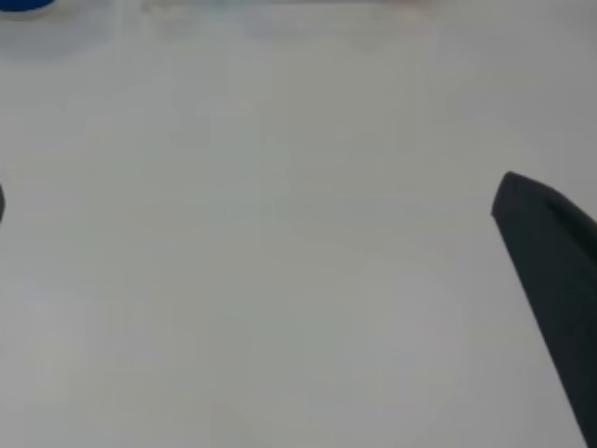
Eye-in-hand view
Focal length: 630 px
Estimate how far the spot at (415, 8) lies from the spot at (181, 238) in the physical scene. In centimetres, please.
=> 31.0 centimeters
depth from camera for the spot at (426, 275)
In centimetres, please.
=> 30.7 centimeters
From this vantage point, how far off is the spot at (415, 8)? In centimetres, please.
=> 51.4 centimeters
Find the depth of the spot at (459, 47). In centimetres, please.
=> 47.3 centimeters
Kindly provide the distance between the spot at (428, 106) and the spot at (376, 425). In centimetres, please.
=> 22.9 centimeters
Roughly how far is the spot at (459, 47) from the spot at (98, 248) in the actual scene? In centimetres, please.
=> 30.8 centimeters
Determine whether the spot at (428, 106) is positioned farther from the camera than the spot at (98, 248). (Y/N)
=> Y
